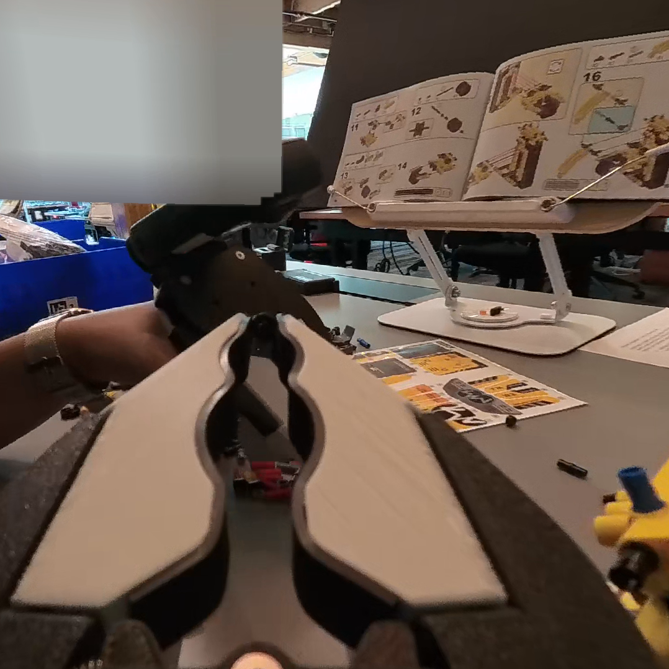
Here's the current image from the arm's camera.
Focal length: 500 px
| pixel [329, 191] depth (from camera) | 64.6 cm |
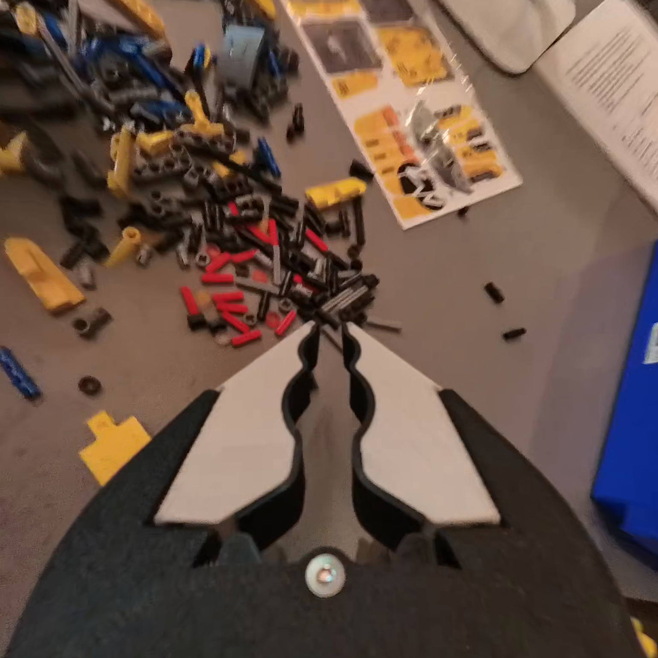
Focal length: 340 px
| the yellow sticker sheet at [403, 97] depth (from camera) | 27.0 cm |
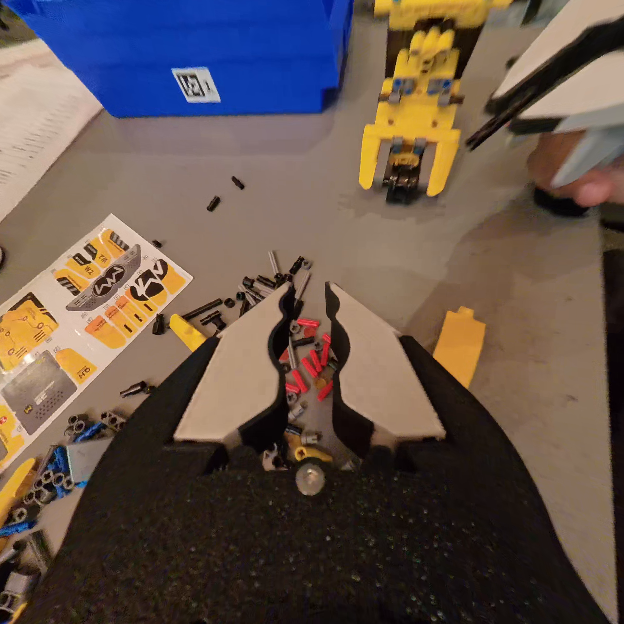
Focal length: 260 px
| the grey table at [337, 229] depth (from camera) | 22.6 cm |
